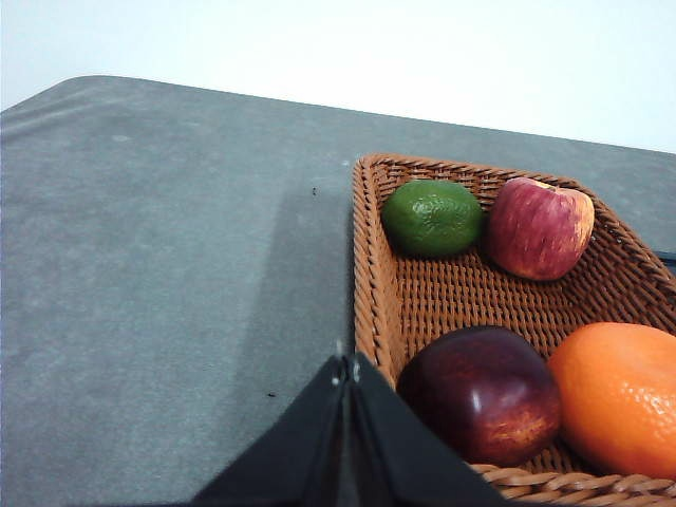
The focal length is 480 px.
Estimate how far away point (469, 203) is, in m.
0.352
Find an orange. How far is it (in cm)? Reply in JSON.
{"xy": [614, 369], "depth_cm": 21.2}
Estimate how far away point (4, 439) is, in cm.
21.3
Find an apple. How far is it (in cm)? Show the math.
Location: (541, 222)
Edges: (527, 278), (549, 184)
Apparent size = sqrt((549 - 527)^2 + (278 - 184)^2) = 97 px
True size ≈ 6.7 cm
Depth = focal length * true size / apparent size = 480 * 6.7 / 97 = 33.2 cm
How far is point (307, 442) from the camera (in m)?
0.084
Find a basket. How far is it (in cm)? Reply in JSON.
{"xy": [409, 300], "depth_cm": 32.3}
